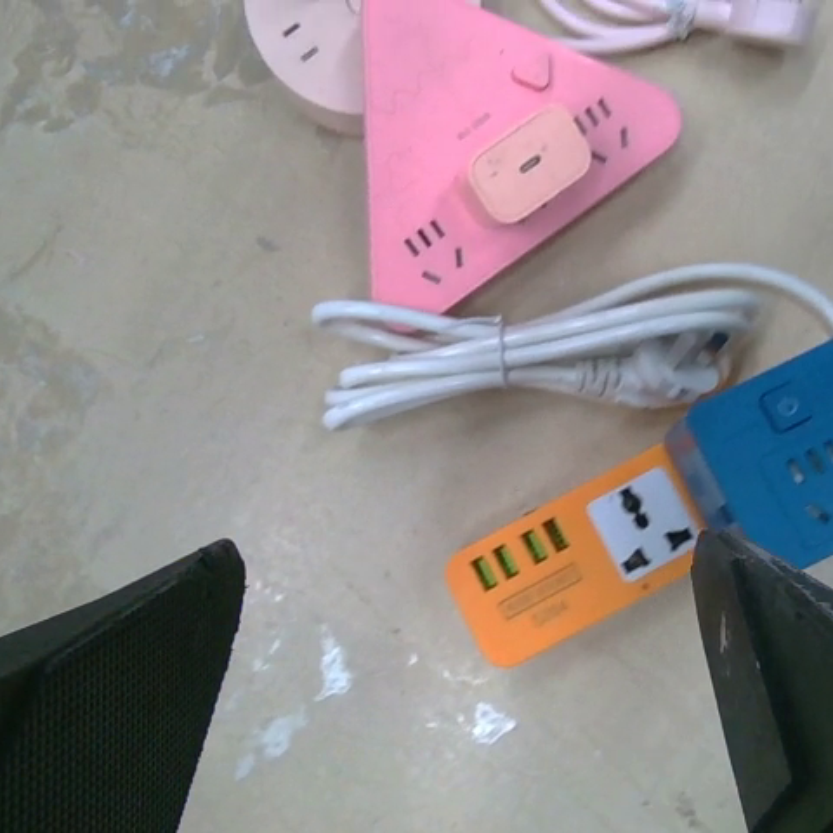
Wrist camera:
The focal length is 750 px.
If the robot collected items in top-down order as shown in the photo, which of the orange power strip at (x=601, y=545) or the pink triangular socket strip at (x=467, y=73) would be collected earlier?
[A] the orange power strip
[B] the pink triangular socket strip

B

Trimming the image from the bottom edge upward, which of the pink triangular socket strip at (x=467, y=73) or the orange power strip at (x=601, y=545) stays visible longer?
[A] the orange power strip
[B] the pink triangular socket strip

B

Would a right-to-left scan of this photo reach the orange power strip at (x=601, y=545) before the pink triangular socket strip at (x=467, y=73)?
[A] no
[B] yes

B

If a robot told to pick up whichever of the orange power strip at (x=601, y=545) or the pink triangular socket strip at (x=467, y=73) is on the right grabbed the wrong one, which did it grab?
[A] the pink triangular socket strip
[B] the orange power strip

A

